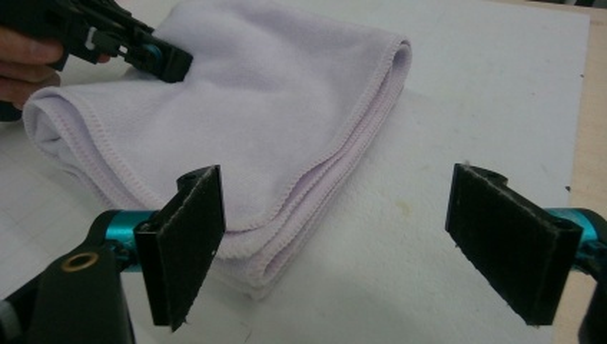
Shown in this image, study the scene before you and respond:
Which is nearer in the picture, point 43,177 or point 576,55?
point 43,177

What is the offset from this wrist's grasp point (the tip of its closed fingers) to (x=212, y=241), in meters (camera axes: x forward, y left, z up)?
(-0.023, 0.035, -0.014)

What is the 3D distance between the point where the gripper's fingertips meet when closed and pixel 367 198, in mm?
65

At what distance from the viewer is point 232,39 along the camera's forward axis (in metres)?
0.225

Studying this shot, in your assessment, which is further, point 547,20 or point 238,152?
point 547,20

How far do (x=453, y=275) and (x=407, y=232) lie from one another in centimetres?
2.8

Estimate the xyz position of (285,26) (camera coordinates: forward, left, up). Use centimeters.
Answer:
(22.6, 1.3, 10.5)

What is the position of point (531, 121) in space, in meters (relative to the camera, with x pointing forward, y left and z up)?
(0.205, -0.152, 0.033)

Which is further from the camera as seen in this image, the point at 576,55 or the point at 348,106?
the point at 576,55

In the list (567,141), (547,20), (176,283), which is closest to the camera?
(176,283)

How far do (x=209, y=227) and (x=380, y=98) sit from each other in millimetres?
149

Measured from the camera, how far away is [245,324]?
13.2cm

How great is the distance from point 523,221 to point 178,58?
8.92 inches

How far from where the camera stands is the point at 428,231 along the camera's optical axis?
15.5 cm

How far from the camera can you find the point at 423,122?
0.693 feet

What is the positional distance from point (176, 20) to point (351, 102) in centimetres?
14.7

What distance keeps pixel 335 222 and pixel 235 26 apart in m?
0.163

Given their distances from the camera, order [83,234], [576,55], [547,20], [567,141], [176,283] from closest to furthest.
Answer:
[176,283] < [83,234] < [567,141] < [576,55] < [547,20]

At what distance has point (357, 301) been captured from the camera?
135 millimetres

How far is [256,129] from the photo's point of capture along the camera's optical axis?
19.9 cm

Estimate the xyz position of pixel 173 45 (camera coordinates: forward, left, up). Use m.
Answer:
(0.228, 0.095, 0.093)

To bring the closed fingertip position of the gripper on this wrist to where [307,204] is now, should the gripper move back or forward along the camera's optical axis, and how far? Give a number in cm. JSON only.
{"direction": "forward", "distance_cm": 4.0}

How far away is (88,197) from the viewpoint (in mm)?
187

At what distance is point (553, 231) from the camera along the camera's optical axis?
63mm

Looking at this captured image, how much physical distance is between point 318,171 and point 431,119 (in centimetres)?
10.1

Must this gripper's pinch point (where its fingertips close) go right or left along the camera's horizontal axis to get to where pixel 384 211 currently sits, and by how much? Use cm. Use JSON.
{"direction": "right", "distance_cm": 3.4}

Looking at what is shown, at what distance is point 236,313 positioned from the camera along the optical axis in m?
0.135
